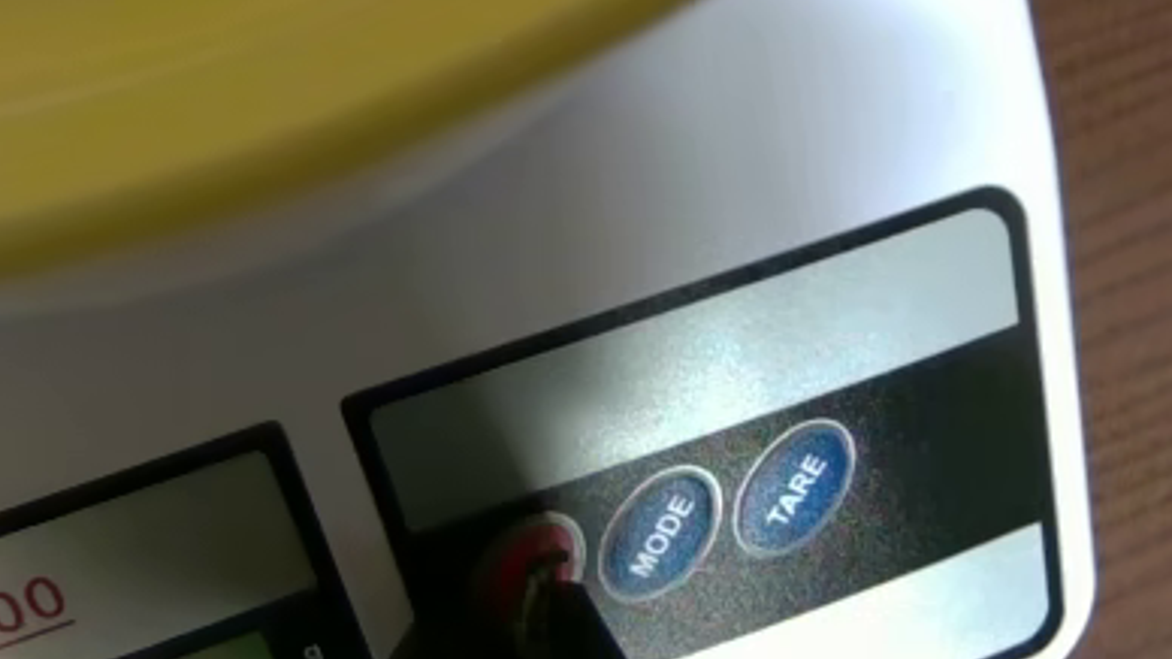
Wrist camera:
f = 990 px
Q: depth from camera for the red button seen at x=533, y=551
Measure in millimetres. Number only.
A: 94
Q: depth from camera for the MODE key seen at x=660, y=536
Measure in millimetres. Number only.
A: 97
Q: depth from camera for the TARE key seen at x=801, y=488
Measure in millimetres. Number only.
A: 98
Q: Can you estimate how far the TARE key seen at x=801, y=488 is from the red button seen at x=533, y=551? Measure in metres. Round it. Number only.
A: 0.03
